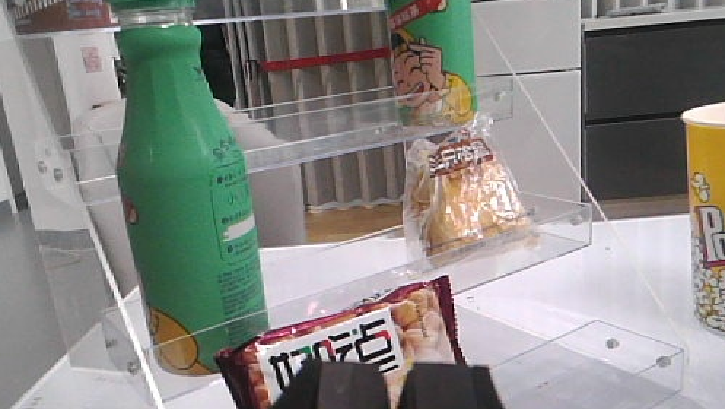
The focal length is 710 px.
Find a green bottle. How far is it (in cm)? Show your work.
Location: (191, 181)
Endpoints: (116, 182), (246, 159)
Size in the image = √((246 - 116)² + (182 - 159)²) = 132 px
Actual size ≈ 6.5 cm
Distance = focal length × actual size / size in the image = 710 × 6.5 / 132 = 35.0 cm
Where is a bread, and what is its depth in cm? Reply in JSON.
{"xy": [466, 196], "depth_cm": 49.5}
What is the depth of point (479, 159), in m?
0.504
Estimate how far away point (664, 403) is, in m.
0.509
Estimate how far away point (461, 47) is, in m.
0.535
